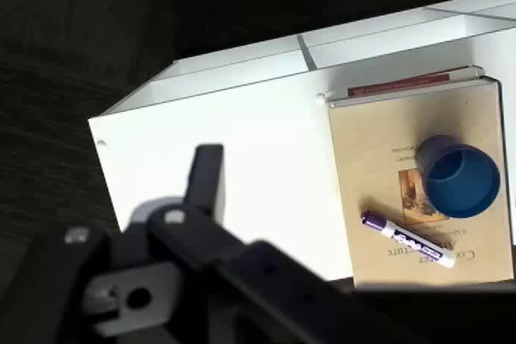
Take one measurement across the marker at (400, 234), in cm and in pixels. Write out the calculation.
Real size ~ 12.3 cm
Endpoints: (362, 215), (454, 262)
Apparent size = sqrt((454 - 362)**2 + (262 - 215)**2) = 103 px
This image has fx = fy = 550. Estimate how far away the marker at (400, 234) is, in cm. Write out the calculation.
Depth = focal length * real size / apparent size = 550 * 12.3 / 103 = 65.7 cm
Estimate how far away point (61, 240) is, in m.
0.104
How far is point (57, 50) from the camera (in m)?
1.330
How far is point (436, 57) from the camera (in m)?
0.704
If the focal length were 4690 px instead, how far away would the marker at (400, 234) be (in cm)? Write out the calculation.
Depth = focal length * real size / apparent size = 4690 * 12.3 / 103 = 560.1 cm
